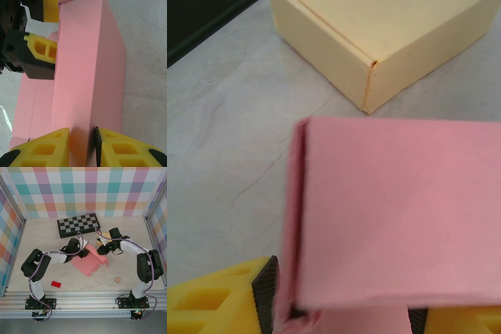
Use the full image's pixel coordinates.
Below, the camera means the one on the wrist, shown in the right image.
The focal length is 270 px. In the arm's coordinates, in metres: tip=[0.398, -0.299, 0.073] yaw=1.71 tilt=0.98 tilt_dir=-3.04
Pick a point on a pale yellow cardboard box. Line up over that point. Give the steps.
Pale yellow cardboard box: pixel (399, 34)
Spot straight below the gripper: (341, 271)
Offset right in the image ≈ 0.036 m
Offset up in the image ≈ 0.136 m
Image right, in the arm's axes = (cos(yaw), sin(yaw)) = (cos(1.71), sin(1.71)) = (-0.139, 0.990)
Image up, in the arm's axes = (-sin(yaw), cos(yaw)) = (-0.990, -0.139)
Move = offset right · image right + offset up · image up = 0.036 · (-0.139, 0.990) + 0.136 · (-0.990, -0.139) = (-0.140, 0.017) m
New position = tip + move = (0.398, -0.299) + (-0.140, 0.017) = (0.258, -0.282) m
Length of the move = √((-0.140)² + 0.017²) = 0.141 m
Lined up already (within 0.02 m)? 0.141 ≥ 0.02, so no
